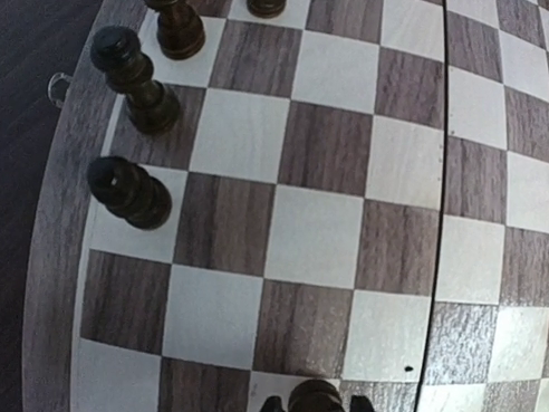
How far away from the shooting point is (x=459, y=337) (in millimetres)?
117

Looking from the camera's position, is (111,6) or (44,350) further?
(111,6)

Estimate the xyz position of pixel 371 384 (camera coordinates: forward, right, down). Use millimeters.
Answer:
(113, 31, 60)

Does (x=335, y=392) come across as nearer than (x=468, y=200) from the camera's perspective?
Yes

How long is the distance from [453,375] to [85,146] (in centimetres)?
15.5

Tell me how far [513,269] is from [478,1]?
0.123m

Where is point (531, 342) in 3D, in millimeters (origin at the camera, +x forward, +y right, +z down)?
(117, 101, 54)

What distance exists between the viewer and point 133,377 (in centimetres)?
11.1

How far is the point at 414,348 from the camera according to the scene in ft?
0.379

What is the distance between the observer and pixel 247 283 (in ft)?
0.385

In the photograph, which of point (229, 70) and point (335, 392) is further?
point (229, 70)

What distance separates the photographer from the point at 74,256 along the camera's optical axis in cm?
11.6

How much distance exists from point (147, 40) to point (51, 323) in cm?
10.8

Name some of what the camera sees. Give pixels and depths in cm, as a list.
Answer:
- board [53,264]: 11.6 cm

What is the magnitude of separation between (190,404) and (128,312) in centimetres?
3.6

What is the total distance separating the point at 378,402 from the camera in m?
0.112

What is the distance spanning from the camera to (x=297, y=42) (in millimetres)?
131

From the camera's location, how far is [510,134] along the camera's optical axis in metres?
0.130
